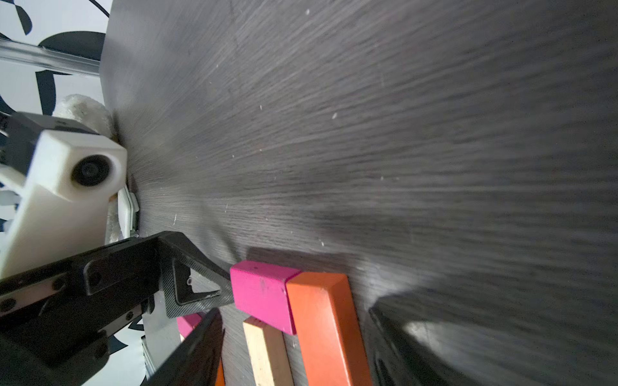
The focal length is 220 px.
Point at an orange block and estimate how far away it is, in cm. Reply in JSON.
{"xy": [318, 292], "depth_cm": 9.5}
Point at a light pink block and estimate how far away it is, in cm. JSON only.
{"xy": [258, 279], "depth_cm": 12.6}
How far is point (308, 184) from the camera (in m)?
0.110
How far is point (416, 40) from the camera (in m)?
0.070
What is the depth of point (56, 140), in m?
0.102
